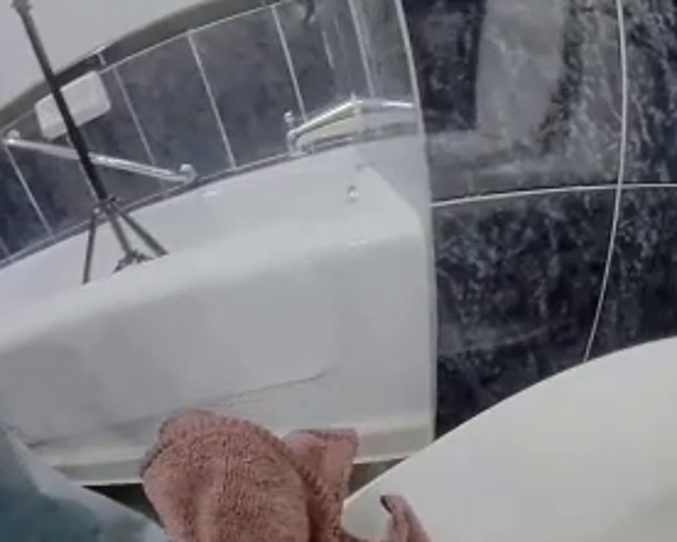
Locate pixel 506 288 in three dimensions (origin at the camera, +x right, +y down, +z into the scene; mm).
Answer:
(205, 14, 455)

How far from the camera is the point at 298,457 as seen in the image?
101 mm

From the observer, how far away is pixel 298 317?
18.86 inches

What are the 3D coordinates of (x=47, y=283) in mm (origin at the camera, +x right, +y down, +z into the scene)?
(-689, -12, 742)

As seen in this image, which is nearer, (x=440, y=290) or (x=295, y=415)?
(x=440, y=290)

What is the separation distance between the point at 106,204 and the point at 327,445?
2.553ft

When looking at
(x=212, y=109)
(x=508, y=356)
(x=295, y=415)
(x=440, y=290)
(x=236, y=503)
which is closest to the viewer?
(x=236, y=503)

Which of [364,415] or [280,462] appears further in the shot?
[364,415]

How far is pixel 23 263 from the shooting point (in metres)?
0.969

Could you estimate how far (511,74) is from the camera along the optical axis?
35.8 centimetres

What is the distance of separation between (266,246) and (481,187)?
259 millimetres

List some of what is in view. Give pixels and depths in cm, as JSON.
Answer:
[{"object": "cloth", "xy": [244, 508], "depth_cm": 8.2}]

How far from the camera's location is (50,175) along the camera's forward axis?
0.960 m

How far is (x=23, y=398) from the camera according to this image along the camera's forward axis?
20.08 inches

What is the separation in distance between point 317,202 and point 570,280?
511mm

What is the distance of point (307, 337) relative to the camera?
491 mm

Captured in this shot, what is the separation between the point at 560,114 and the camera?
0.376 metres

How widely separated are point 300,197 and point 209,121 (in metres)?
0.419
